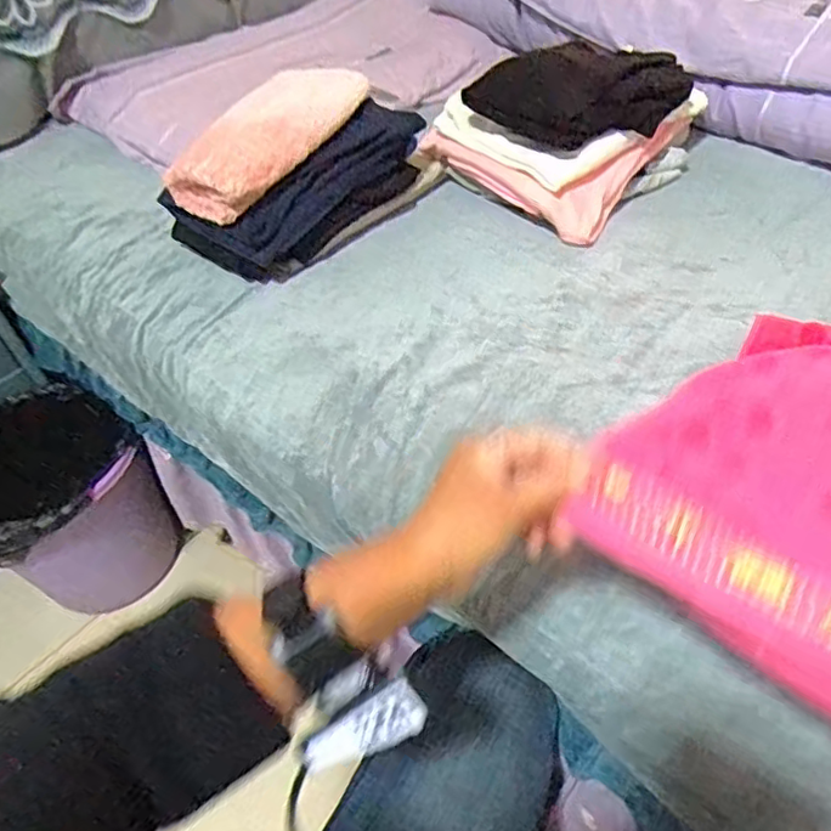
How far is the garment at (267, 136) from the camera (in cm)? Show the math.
Edge pixels: (185, 211), (347, 69)
Actual span ≈ 23.5 cm
Apparent span = √((347 - 185)² + (211 - 69)²) = 215 px
Focal length ≈ 700 px
Distance from the camera = focal length · actual span / apparent span = 700 · 23.5 / 215 = 76.5 cm
